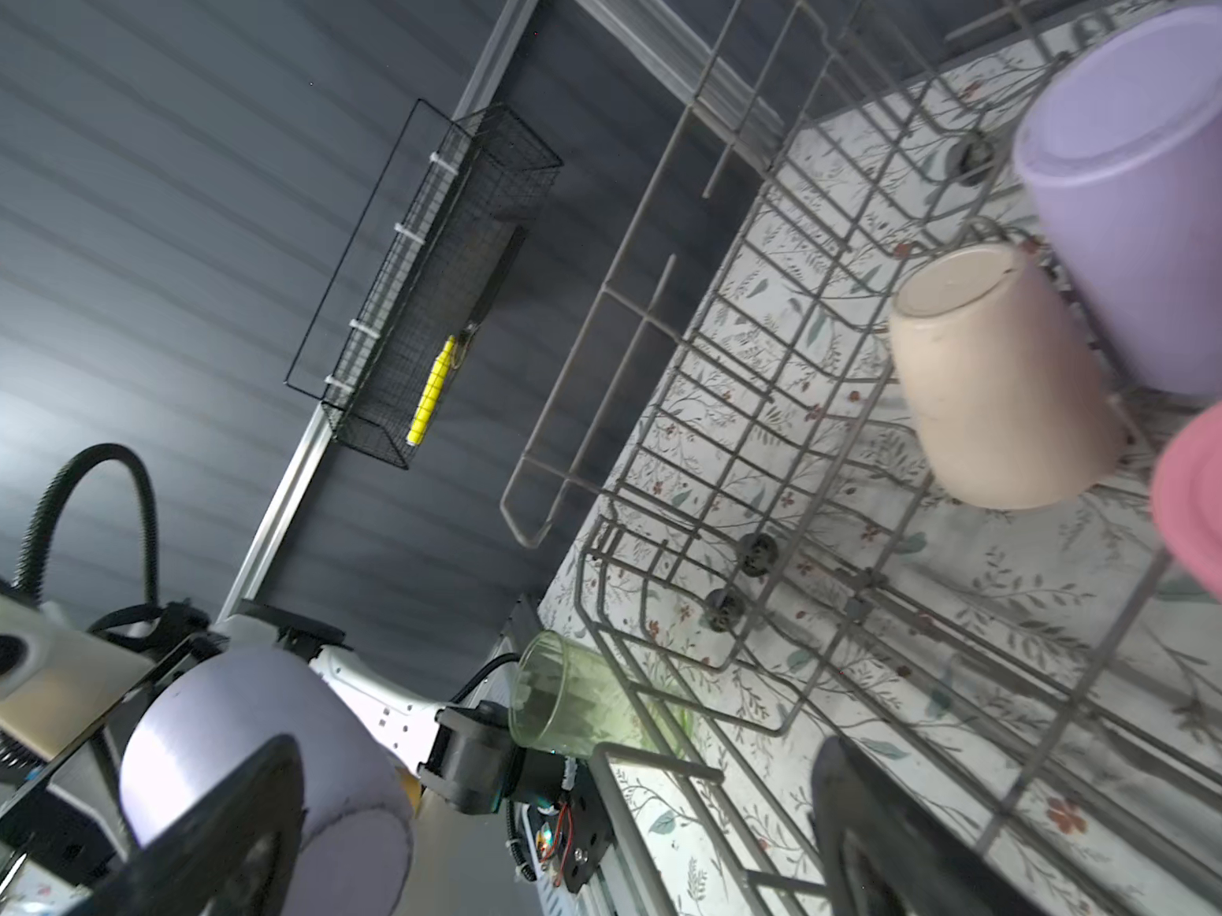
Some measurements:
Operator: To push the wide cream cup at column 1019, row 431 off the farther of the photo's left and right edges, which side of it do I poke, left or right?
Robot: right
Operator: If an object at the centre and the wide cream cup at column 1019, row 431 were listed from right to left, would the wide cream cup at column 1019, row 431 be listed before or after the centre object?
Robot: before
